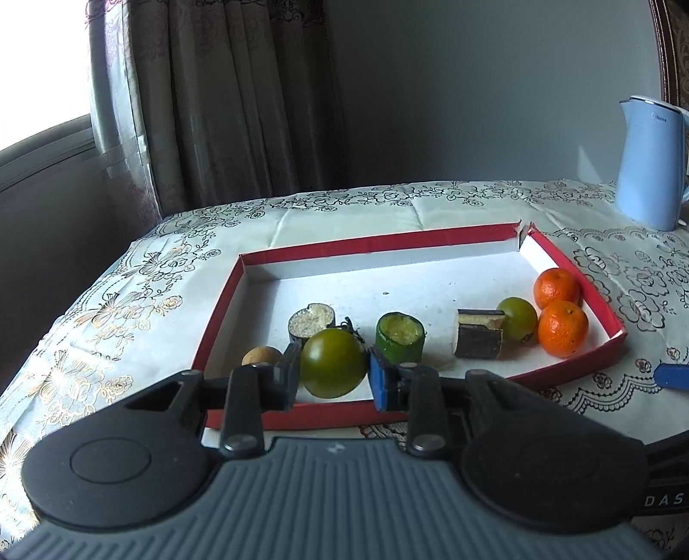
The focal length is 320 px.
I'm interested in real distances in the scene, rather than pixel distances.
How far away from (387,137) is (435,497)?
4.149ft

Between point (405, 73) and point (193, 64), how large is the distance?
0.787 metres

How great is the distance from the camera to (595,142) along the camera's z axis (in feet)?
2.536

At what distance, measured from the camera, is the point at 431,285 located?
11.62 inches

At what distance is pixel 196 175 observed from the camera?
0.653m

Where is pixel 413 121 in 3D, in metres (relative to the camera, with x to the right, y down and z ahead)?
(0.292, -0.571, 1.086)

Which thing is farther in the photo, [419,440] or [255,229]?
[255,229]

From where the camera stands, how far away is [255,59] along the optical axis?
727mm

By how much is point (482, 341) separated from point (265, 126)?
0.847 metres

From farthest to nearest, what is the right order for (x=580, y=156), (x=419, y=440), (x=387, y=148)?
(x=387, y=148) > (x=580, y=156) > (x=419, y=440)

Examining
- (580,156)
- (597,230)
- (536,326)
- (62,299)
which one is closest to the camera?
(536,326)

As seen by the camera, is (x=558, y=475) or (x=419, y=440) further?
(x=419, y=440)

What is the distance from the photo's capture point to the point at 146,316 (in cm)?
30.4

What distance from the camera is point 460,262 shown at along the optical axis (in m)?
0.320

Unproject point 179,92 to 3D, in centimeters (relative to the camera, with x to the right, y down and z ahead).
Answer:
(-34.4, -39.9, 56.6)

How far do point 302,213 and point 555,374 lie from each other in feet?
1.353

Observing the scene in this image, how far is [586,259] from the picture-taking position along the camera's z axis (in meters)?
0.298

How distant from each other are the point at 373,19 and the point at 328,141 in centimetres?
54.4

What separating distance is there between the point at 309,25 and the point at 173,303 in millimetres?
1165

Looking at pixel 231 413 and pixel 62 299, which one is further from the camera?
pixel 62 299

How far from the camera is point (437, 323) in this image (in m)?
0.251

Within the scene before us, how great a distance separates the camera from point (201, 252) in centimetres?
43.0

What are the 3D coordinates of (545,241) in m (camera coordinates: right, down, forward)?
(0.219, -0.034, 0.282)
